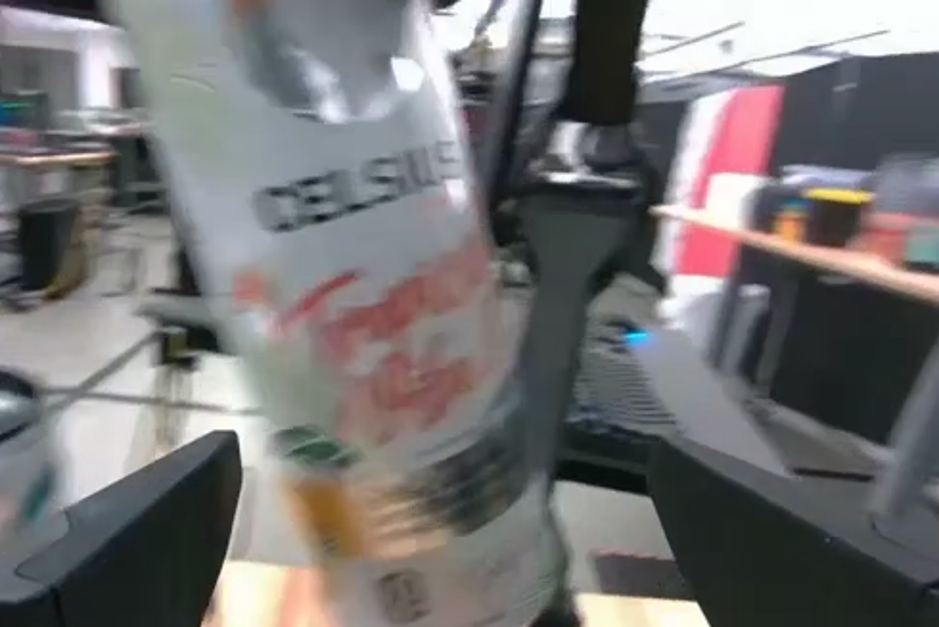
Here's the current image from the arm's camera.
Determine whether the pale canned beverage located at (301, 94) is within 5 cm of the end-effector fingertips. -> no
